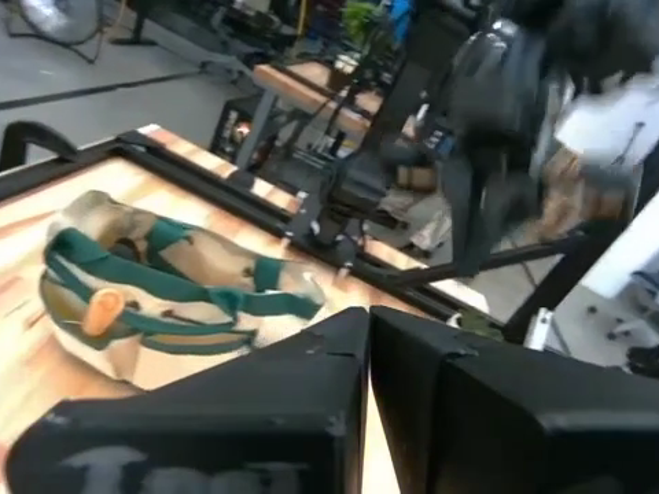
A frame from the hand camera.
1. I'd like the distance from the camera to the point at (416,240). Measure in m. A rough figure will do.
Around 3.00 m
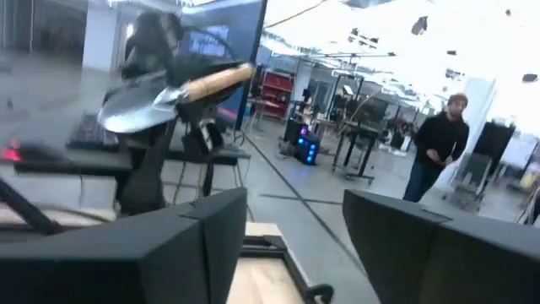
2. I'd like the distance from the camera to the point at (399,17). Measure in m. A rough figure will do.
Around 4.40 m
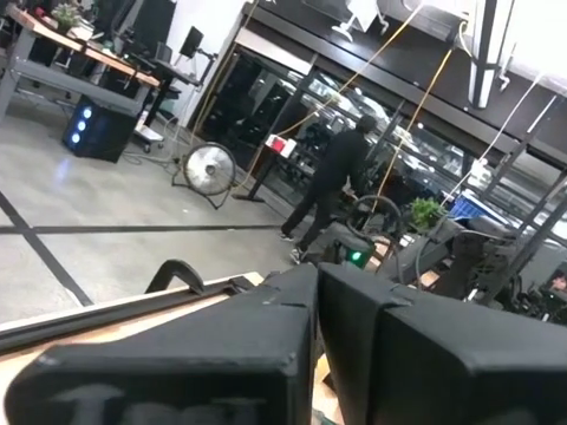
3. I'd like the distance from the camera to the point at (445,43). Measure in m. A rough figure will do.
Around 4.83 m
